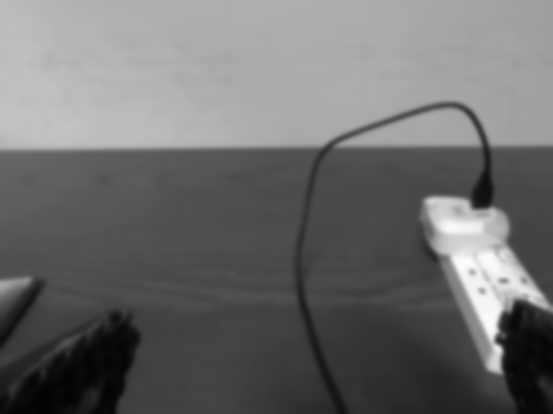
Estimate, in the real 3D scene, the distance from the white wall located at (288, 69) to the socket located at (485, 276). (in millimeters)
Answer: It's about 406 mm.
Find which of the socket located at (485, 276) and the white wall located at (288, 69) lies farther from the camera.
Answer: The white wall is farther.
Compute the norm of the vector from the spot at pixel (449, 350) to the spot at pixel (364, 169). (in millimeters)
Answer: They're about 314 mm apart.
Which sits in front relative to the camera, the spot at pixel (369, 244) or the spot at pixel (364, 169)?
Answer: Pretty sure it's the spot at pixel (369, 244).
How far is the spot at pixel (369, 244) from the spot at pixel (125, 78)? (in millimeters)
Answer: About 455 mm, straight-line.
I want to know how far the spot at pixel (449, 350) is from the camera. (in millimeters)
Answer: I'd say 273 mm.
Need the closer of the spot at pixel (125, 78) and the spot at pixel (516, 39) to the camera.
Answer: The spot at pixel (516, 39) is nearer the lens.
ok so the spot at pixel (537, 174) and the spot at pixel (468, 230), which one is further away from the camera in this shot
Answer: The spot at pixel (537, 174) lies farther out.
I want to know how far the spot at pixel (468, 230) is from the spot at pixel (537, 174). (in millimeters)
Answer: The distance is about 278 mm.
